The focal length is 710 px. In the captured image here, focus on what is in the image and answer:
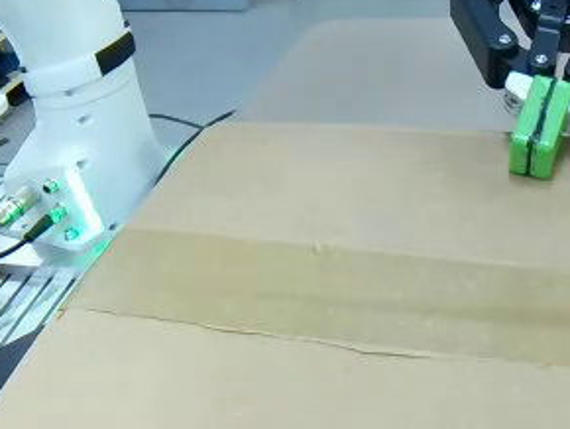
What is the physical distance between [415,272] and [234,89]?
104.00 inches

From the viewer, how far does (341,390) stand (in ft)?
0.61

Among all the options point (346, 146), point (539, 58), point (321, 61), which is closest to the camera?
point (539, 58)

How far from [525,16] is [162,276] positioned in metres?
0.20

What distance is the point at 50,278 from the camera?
71.1 centimetres

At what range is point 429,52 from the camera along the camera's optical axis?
0.66 meters

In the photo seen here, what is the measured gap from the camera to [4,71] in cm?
336.9

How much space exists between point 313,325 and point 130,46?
53.2cm

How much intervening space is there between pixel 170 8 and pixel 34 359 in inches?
155.37

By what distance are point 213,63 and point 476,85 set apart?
102.86 inches

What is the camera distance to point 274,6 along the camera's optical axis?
368.1cm

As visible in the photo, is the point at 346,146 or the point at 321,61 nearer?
the point at 346,146

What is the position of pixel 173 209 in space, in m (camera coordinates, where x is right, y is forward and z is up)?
(-0.046, 0.290, 0.003)

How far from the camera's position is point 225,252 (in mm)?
260

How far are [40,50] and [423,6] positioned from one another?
9.914 feet

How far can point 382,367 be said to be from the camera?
0.622 ft

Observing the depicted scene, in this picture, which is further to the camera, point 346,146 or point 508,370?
point 346,146

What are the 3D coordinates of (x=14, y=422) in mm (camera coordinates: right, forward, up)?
(-82, 195, -58)

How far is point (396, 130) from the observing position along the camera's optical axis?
0.32 meters

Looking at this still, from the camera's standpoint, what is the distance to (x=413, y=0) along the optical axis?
3.47 metres

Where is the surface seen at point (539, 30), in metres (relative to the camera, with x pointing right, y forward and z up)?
(0.107, 0.288, 0.082)

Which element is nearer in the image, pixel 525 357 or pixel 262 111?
pixel 525 357

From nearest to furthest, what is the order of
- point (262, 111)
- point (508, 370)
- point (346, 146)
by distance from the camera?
1. point (508, 370)
2. point (346, 146)
3. point (262, 111)
